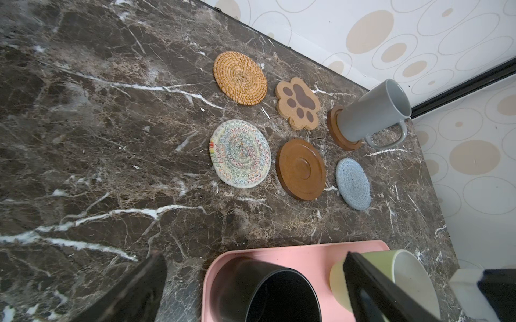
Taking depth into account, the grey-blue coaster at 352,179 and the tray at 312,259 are 19cm apart.
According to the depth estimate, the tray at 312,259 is 29cm from the camera.
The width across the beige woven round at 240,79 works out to 11cm.
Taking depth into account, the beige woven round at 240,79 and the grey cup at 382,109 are 27cm apart.
